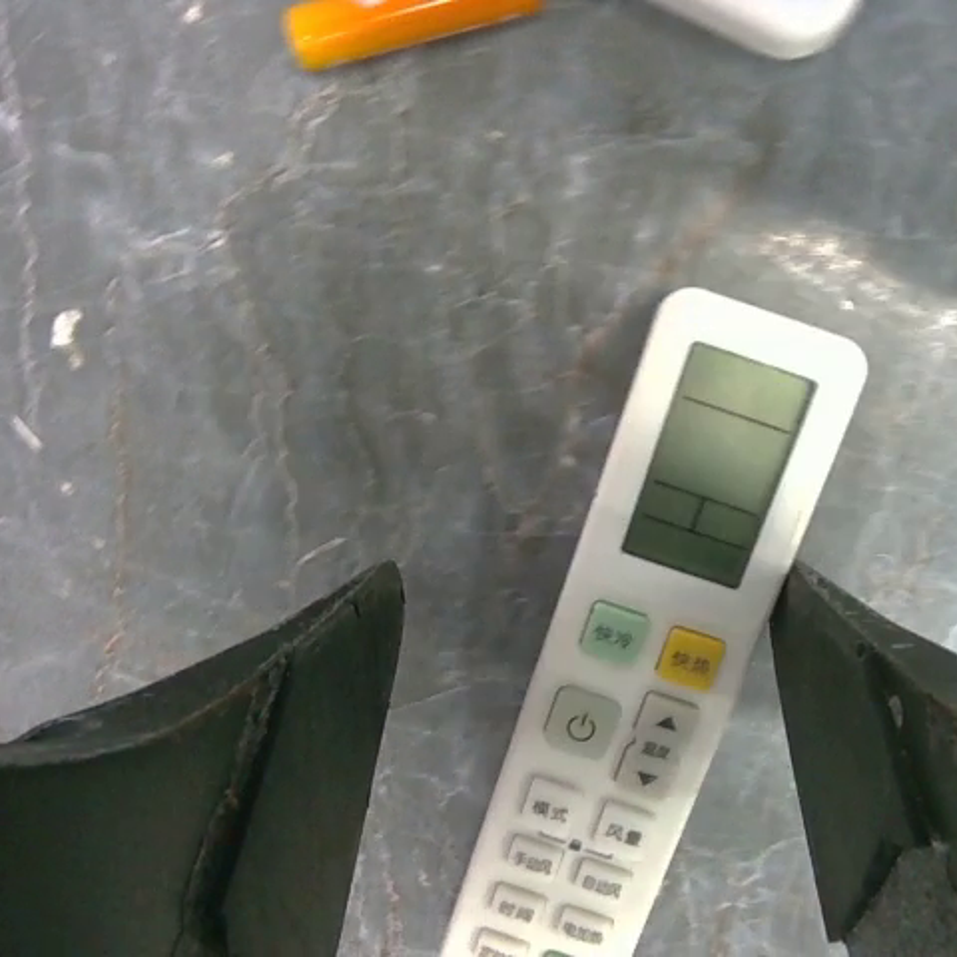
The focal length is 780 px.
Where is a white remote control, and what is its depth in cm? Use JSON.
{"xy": [744, 393], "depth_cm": 12.9}
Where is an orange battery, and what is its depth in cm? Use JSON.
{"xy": [327, 30], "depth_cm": 12.9}
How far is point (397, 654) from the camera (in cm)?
14.8
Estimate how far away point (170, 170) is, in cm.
14.4
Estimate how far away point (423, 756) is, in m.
0.164
